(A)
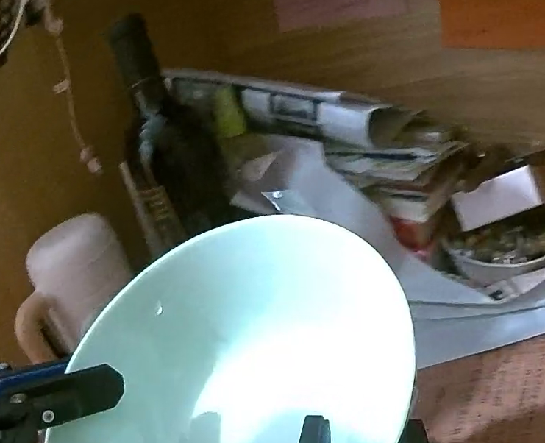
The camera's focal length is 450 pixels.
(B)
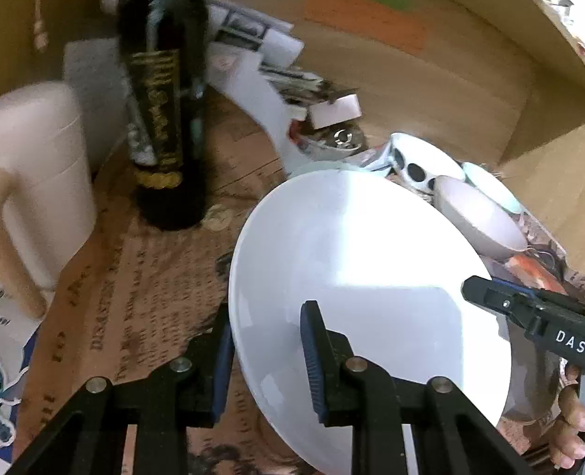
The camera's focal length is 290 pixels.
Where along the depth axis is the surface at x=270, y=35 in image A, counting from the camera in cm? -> About 48.9 cm.
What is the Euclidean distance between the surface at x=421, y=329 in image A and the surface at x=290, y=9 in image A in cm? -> About 35.6 cm.
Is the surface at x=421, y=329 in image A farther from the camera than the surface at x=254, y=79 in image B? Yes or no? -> Yes.
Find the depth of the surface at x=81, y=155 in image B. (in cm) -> About 14.4 cm.
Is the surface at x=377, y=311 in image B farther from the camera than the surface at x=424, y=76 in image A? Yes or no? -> No.
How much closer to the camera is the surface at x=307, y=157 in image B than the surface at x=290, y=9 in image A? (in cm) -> 8.8 cm.
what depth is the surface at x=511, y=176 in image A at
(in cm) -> About 32.3 cm.
